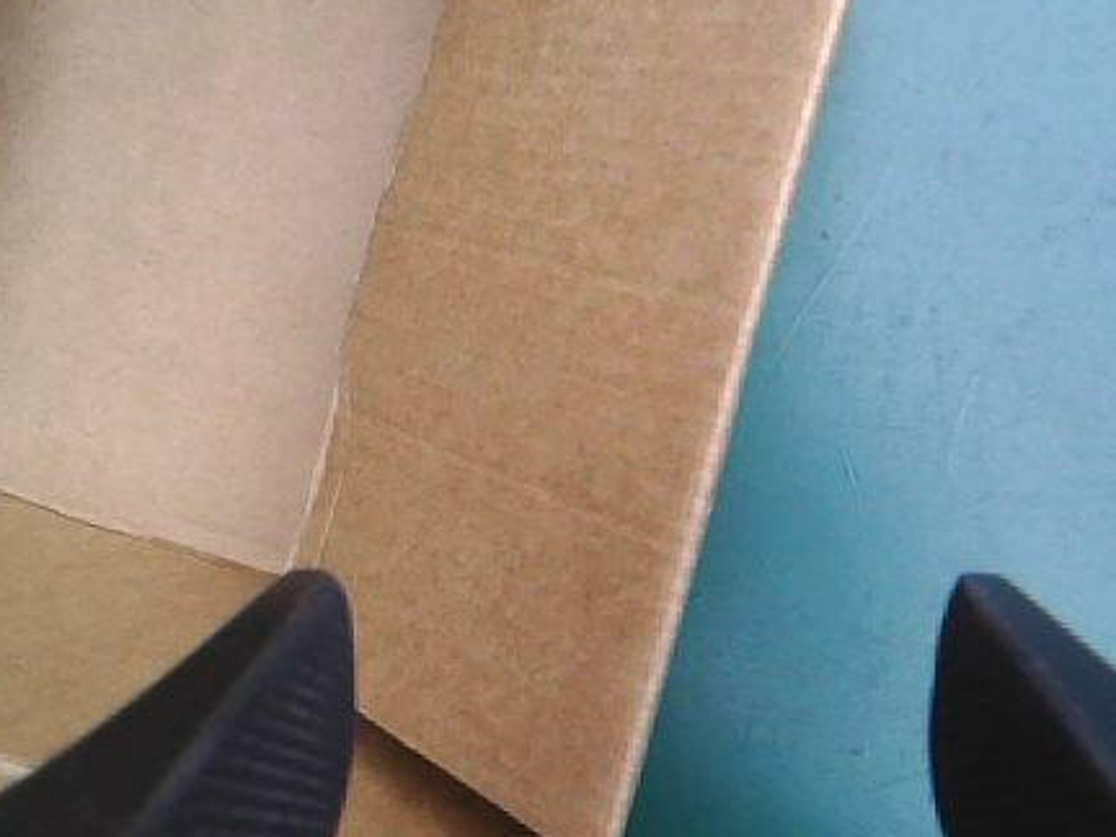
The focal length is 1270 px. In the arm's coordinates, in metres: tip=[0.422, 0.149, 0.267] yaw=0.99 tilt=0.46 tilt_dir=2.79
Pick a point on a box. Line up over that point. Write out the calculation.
Box: at (303, 195)
Where the gripper would land: (678, 594)
Offset right in the picture ≈ -0.103 m
Offset up in the picture ≈ 0.080 m
Picture right, in the arm's axes = (cos(yaw), sin(yaw)) = (cos(0.99), sin(0.99)) = (0.549, 0.836)
Picture up, in the arm's axes = (-sin(yaw), cos(yaw)) = (-0.836, 0.549)
Move = offset right · picture right + offset up · picture up = -0.103 · (0.549, 0.836) + 0.080 · (-0.836, 0.549) = (-0.123, -0.042) m
Goal = tip + move = (0.422, 0.149) + (-0.123, -0.042) = (0.299, 0.107) m
Distance to move = √((-0.123)² + (-0.042)²) = 0.130 m
Lined up before moving (within 0.02 m)? 0.130 ≥ 0.02, so no
